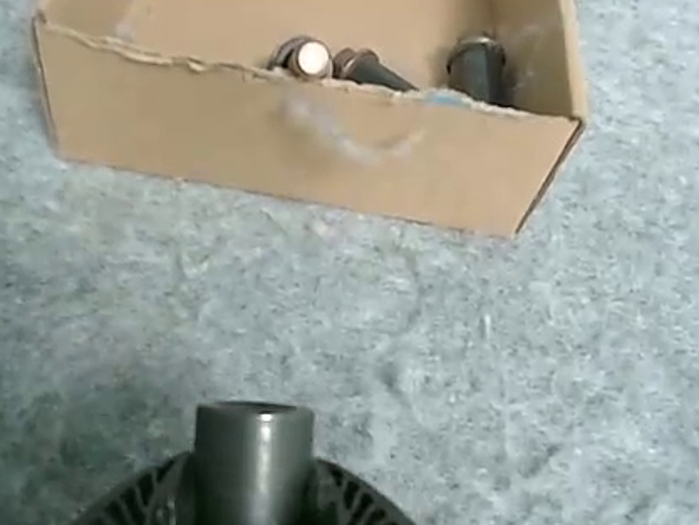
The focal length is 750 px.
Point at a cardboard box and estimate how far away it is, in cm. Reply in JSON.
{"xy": [160, 24], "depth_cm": 27.7}
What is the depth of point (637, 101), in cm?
29.3
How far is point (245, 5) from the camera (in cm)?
29.0
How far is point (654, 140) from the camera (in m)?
0.282
